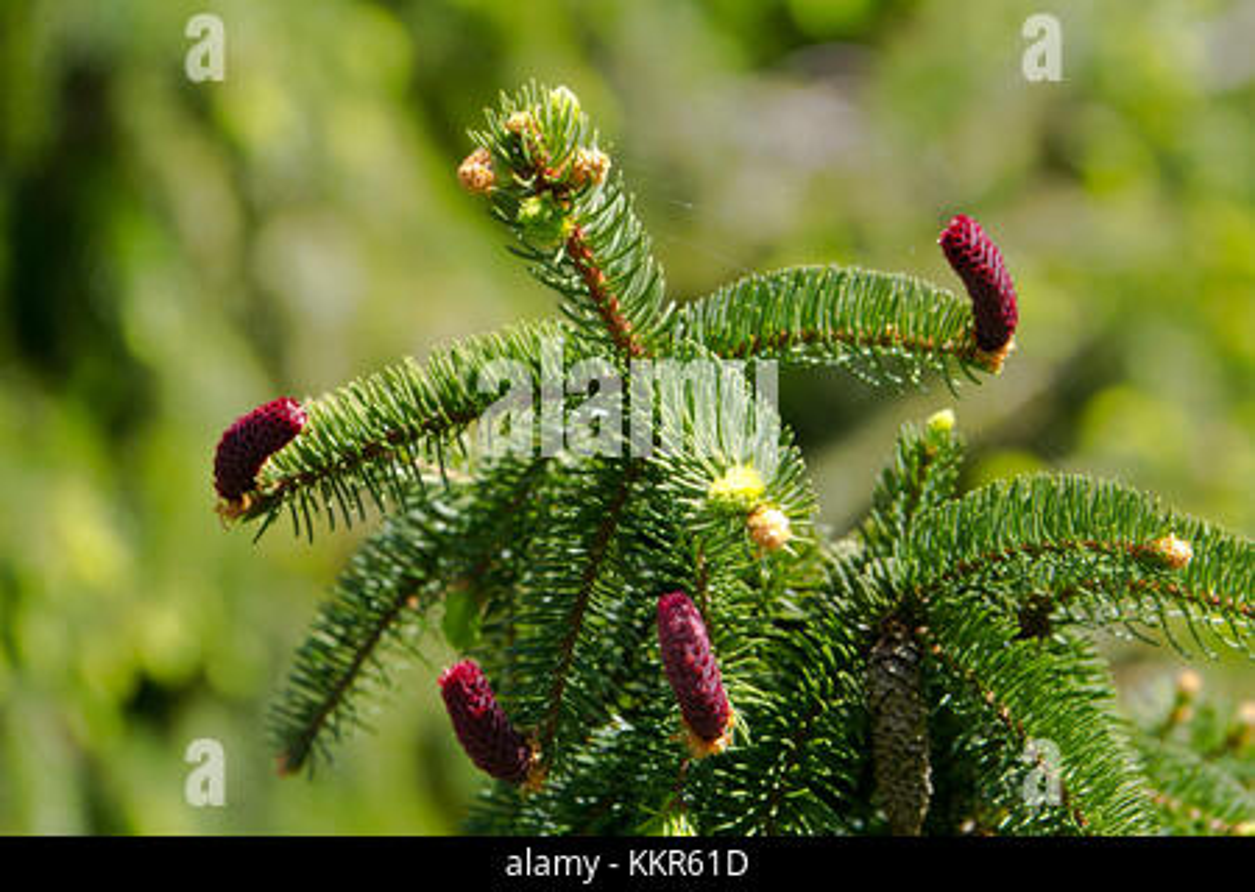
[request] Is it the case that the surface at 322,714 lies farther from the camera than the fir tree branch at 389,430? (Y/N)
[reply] Y
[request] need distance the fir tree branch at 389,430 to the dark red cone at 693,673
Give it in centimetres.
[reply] 11.4
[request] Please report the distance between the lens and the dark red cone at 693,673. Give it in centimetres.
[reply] 49.6
